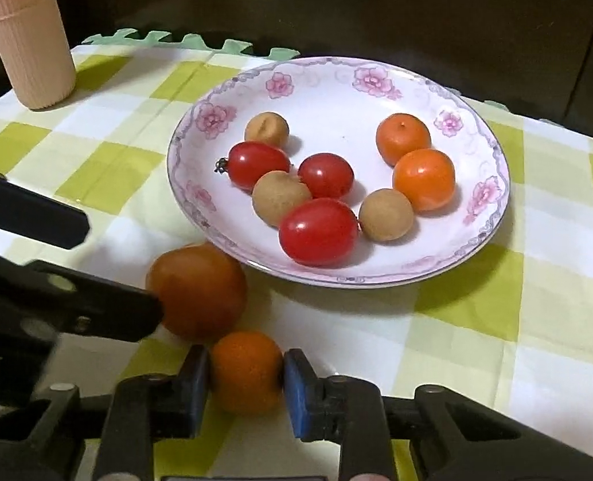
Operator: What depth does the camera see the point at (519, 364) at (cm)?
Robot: 17.7 centimeters
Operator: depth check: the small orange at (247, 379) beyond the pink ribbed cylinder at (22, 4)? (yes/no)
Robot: no
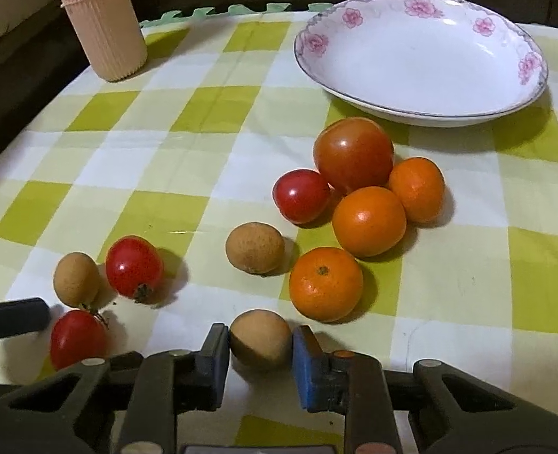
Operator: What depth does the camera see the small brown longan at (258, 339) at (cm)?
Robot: 13.6 centimeters
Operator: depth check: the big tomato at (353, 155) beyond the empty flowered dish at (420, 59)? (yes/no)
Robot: no
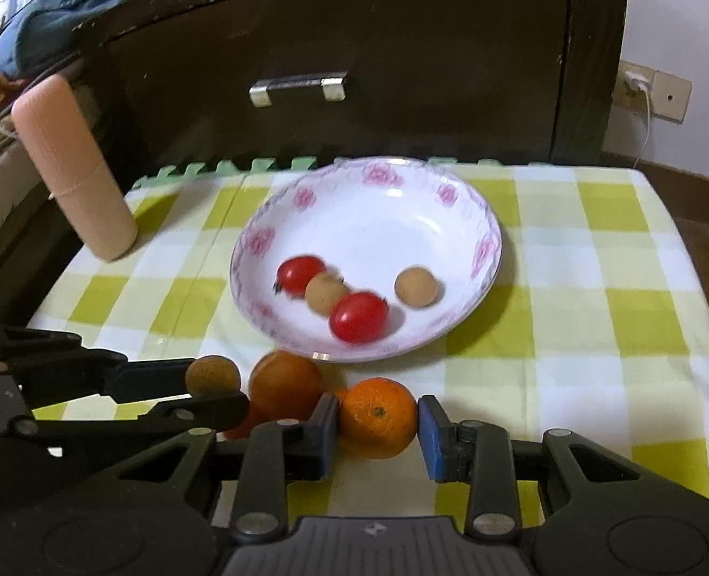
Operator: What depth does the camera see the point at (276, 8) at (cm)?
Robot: 28.4 centimeters
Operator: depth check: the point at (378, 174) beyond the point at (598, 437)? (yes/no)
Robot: yes
